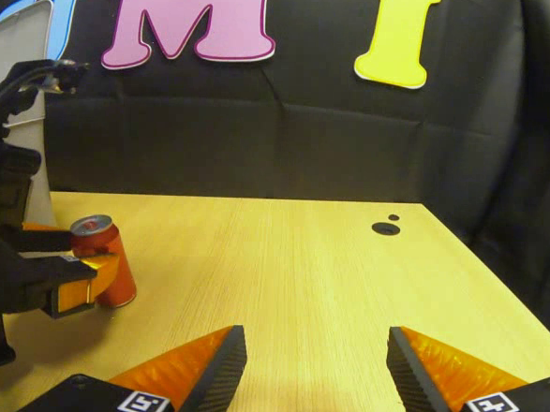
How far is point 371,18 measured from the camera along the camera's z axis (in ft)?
1.45

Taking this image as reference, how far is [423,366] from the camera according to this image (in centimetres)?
9.5

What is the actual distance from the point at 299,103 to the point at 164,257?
0.39m

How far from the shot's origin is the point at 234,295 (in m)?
0.35

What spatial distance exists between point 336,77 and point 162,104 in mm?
342

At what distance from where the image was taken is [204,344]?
12.6cm

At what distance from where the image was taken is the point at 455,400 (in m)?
0.07

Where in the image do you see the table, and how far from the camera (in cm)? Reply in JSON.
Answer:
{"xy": [304, 270], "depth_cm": 41.4}

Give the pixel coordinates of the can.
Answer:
(118,282)

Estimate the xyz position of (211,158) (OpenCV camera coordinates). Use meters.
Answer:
(-0.134, -0.112, 0.609)

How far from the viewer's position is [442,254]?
18.27 inches

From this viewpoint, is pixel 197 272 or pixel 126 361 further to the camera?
pixel 197 272

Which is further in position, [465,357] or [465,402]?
[465,357]

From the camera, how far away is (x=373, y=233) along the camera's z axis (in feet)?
1.74

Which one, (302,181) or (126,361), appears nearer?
(126,361)

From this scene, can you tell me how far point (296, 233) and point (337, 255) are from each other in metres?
0.10

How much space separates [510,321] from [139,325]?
474mm

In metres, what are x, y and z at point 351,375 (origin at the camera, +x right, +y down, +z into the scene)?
(0.069, 0.184, 0.237)

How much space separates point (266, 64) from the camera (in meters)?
0.49
